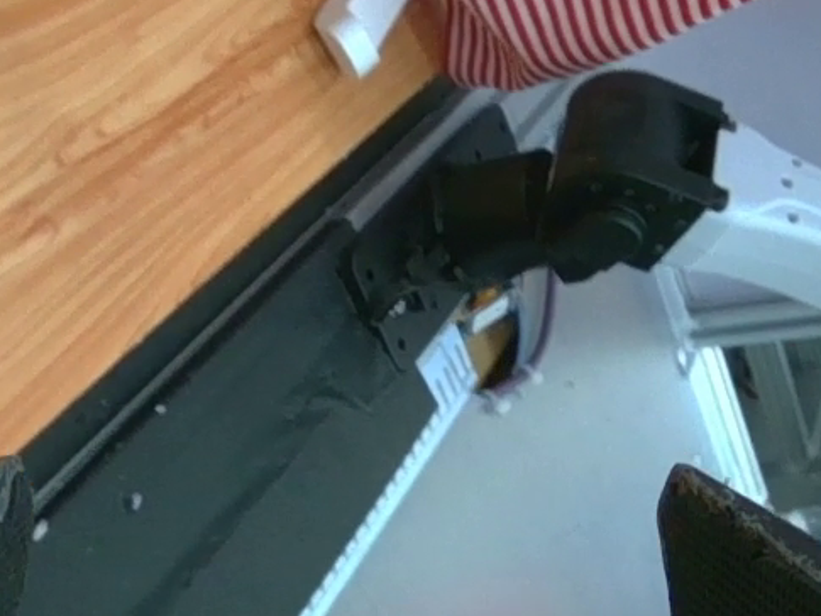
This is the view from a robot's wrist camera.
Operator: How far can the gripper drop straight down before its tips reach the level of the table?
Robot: Approx. 8.9 inches
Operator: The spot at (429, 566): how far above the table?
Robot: Approx. 0.0 inches
